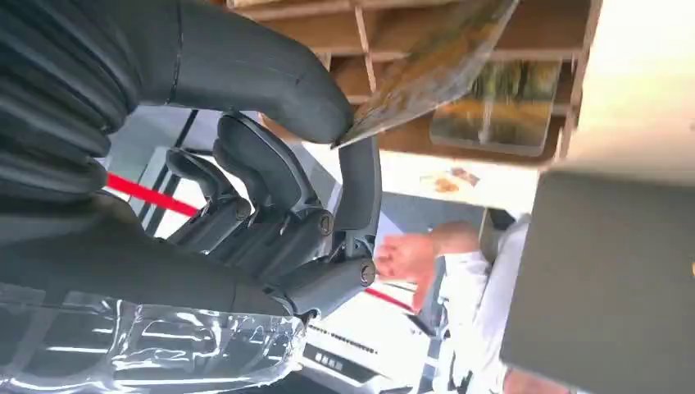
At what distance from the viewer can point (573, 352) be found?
0.319 meters

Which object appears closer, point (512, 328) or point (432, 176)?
point (512, 328)

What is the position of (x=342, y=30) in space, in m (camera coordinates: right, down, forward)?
(-0.003, -0.099, 0.207)

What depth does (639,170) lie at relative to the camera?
15.89 inches

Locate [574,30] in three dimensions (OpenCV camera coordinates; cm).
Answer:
(10.0, -7.4, 15.5)

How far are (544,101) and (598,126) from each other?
0.810 ft

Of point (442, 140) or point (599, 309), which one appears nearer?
point (442, 140)

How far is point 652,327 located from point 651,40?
0.245m

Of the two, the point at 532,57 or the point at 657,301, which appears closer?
the point at 532,57

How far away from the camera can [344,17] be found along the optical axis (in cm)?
20.9

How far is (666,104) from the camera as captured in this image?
0.304 metres

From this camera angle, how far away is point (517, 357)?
32.8 centimetres

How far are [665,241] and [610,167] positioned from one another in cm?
9.8

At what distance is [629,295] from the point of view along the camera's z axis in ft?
1.112

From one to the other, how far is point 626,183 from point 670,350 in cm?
20.2

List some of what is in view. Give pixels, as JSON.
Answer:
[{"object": "card", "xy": [433, 69]}]

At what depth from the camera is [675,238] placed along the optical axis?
1.197 feet

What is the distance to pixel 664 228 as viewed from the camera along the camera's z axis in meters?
0.375
